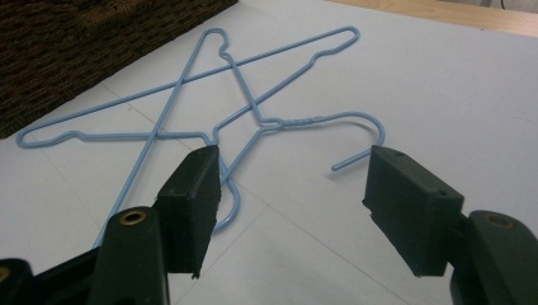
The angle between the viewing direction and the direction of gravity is 40 degrees.
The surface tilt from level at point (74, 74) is 85 degrees.
